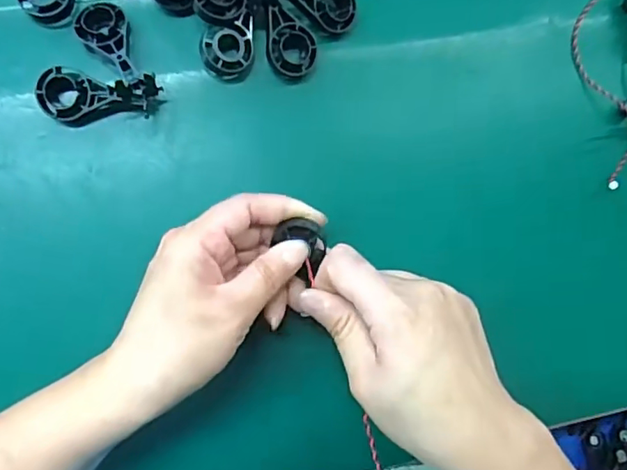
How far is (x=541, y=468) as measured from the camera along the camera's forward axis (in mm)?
245

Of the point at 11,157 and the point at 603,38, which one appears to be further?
the point at 603,38

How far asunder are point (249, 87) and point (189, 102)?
0.122 ft

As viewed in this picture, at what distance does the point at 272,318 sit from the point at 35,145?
0.538ft

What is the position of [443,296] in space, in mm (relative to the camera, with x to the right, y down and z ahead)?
(61, 29, 262)

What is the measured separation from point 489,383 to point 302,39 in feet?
0.69

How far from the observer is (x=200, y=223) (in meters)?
0.26

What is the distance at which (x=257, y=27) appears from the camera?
1.032ft

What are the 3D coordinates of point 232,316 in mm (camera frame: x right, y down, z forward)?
(-36, 37, 245)

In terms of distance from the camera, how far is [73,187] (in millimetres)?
305

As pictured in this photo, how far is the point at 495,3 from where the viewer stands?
352mm

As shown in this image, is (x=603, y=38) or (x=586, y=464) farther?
(x=586, y=464)

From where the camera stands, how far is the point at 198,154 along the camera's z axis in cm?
31.7

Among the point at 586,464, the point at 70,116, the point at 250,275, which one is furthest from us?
the point at 586,464

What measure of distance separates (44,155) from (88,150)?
0.02 meters

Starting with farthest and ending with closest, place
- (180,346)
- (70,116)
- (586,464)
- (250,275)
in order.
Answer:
(586,464) → (70,116) → (250,275) → (180,346)

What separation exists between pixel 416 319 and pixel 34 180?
219mm

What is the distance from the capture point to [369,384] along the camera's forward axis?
25.5cm

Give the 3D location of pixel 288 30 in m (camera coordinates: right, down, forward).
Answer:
(-0.014, -0.118, 0.312)

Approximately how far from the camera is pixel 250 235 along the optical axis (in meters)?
0.29

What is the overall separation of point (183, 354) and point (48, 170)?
0.470 feet

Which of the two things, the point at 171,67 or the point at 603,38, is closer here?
the point at 171,67

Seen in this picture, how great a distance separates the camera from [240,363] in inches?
12.16
